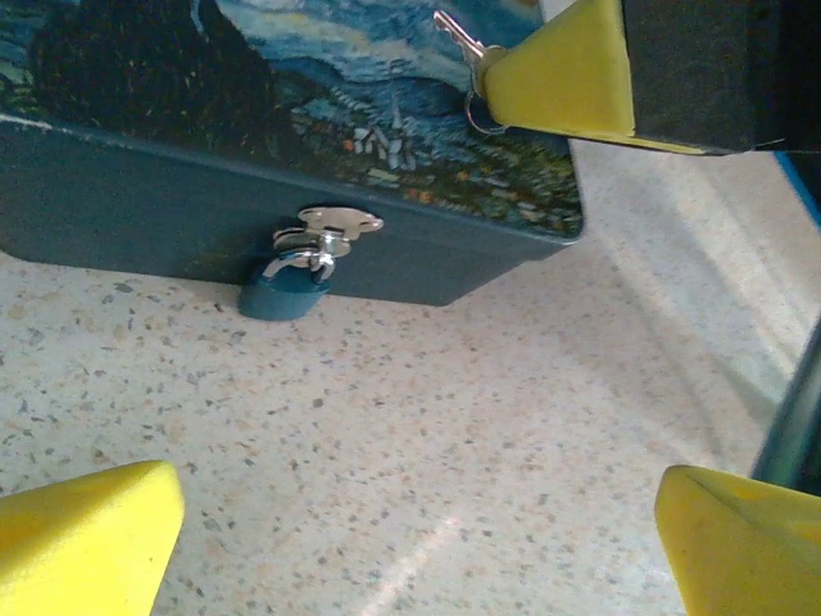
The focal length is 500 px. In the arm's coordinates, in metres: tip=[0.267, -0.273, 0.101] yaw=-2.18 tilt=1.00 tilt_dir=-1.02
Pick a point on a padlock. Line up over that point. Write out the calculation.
Padlock: at (285, 293)
Going straight down, the gripper lands at: (276, 502)
Gap right in the image ≈ -0.013 m
Gap up in the image ≈ 0.060 m
Image right, in the arm's axes = (cos(yaw), sin(yaw)) = (cos(-2.18), sin(-2.18)) = (-0.572, -0.820)
Image up, in the arm's axes = (-sin(yaw), cos(yaw)) = (0.820, -0.572)
Move = gap right × image right + gap up × image up = -0.013 × (-0.572, -0.820) + 0.060 × (0.820, -0.572) = (0.057, -0.024) m
Target = tip + move = (0.267, -0.273) + (0.057, -0.024) = (0.324, -0.297) m
Distance to move = √(0.057² + (-0.024)²) = 0.062 m
Lined up before moving (within 0.02 m)? 0.062 ≥ 0.02, so no
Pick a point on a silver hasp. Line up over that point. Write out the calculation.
Silver hasp: at (327, 229)
Going straight down, the gripper lands at: (276, 502)
Gap right in the image ≈ -0.012 m (measured in the arm's xy plane; from this camera angle, the point appears right of the landing spot)
Gap up in the image ≈ 0.068 m
Image right, in the arm's axes = (cos(yaw), sin(yaw)) = (cos(-2.18), sin(-2.18)) = (-0.572, -0.820)
Image up, in the arm's axes = (-sin(yaw), cos(yaw)) = (0.820, -0.572)
Move = gap right × image right + gap up × image up = -0.012 × (-0.572, -0.820) + 0.068 × (0.820, -0.572) = (0.063, -0.029) m
Target = tip + move = (0.267, -0.273) + (0.063, -0.029) = (0.330, -0.302) m
Distance to move = √(0.063² + (-0.029)²) = 0.069 m
Lined up before moving (within 0.02 m)? 0.069 ≥ 0.02, so no
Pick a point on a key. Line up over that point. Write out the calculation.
Key: at (456, 32)
Going straight down, the gripper lands at: (276, 502)
Gap right in the image ≈ 0.016 m
Gap up in the image ≈ 0.138 m
Image right, in the arm's axes = (cos(yaw), sin(yaw)) = (cos(-2.18), sin(-2.18)) = (-0.572, -0.820)
Image up, in the arm's axes = (-sin(yaw), cos(yaw)) = (0.820, -0.572)
Move = gap right × image right + gap up × image up = 0.016 × (-0.572, -0.820) + 0.138 × (0.820, -0.572) = (0.104, -0.092) m
Target = tip + move = (0.267, -0.273) + (0.104, -0.092) = (0.371, -0.365) m
Distance to move = √(0.104² + (-0.092)²) = 0.139 m
Lined up before moving (within 0.02 m)? 0.139 ≥ 0.02, so no
